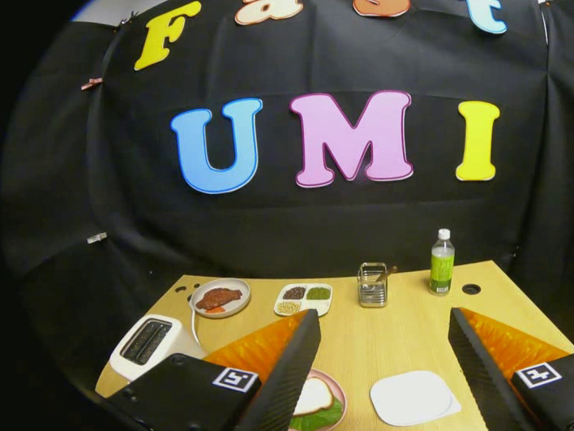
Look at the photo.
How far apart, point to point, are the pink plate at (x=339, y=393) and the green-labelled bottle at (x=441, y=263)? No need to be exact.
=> 430 mm
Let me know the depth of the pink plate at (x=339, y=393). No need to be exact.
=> 373 mm
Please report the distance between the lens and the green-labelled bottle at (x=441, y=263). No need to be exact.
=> 563 mm
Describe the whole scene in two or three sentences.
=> A light wooden table holds several food-related items, some of them on plates, in front of a dark cloth backdrop. Large colourful letters are fixed to the cloth. Two dark gripper fingers with orange parts and black-and-white square markers reach in from the bottom of the view.
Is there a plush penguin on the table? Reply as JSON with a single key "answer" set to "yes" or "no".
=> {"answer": "no"}
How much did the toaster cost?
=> Can't tell from the photo.
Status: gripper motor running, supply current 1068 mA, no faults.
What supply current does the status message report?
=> The reported supply current is 1068 mA.
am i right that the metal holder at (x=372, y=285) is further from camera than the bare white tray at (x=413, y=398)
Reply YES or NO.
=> YES
